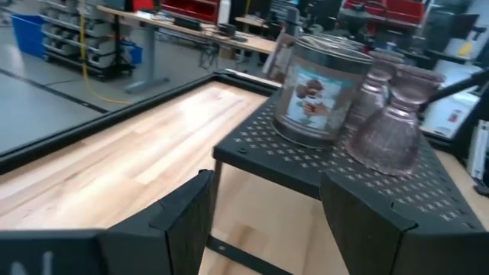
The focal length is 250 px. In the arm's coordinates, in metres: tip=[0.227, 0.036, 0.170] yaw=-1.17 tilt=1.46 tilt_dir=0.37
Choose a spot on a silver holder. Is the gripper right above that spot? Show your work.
Silver holder: pixel (317, 92)
Spot straight below the gripper: below the image
Gap right in the image ≈ 0.052 m
Gap up in the image ≈ 0.127 m
Image right, in the arm's axes = (cos(yaw), sin(yaw)) = (cos(-1.17), sin(-1.17)) = (0.390, -0.921)
Image up, in the arm's axes = (-sin(yaw), cos(yaw)) = (0.921, 0.390)
Move = gap right × image right + gap up × image up = 0.052 × (0.390, -0.921) + 0.127 × (0.921, 0.390) = (0.137, 0.002) m
New position = tip + move = (0.227, 0.036) + (0.137, 0.002) = (0.364, 0.038) m
Length of the move = √(0.137² + 0.002²) = 0.137 m
Lined up (within 0.02 m)? 0.137 ≥ 0.02, so no
